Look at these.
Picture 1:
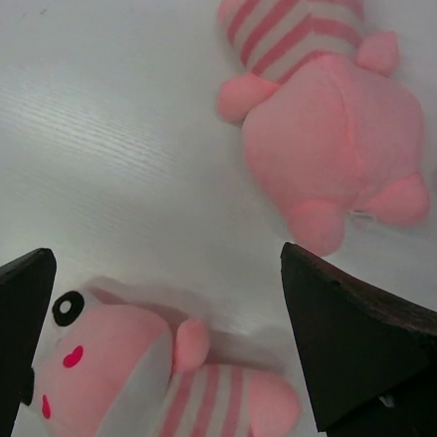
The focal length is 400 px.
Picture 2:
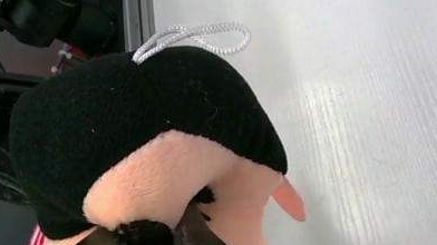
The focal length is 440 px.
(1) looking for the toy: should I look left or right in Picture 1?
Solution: Right.
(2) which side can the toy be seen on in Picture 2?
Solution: Left.
